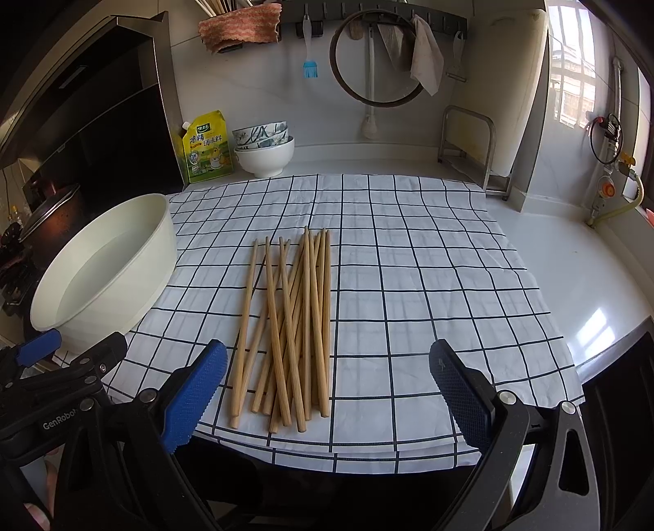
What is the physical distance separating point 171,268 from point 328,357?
0.23 m

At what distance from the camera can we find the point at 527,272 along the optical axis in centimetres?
26.4

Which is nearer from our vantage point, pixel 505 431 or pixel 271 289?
pixel 505 431

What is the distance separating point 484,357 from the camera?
0.634ft

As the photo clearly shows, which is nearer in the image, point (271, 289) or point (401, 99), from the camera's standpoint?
point (271, 289)

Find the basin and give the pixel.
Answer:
(102, 266)

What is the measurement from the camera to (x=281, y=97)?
1.542 ft

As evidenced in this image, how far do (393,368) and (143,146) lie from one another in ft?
2.27

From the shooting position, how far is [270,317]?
0.757 ft

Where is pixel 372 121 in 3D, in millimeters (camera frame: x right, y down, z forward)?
(105, -374, 508)

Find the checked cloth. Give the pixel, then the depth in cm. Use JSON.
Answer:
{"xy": [409, 286], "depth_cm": 26.5}

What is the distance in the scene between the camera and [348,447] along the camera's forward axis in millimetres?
152

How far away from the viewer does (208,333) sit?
0.23 meters

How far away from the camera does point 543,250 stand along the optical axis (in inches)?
12.06

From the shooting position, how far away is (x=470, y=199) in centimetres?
38.7

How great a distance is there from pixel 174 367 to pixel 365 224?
0.30 meters

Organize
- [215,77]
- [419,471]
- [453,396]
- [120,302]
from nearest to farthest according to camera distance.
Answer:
1. [453,396]
2. [419,471]
3. [120,302]
4. [215,77]

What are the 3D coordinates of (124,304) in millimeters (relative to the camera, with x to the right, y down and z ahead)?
(-217, 28, 201)

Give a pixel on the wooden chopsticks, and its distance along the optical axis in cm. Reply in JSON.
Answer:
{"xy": [286, 327], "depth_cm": 22.3}

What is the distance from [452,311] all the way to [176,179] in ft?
2.11
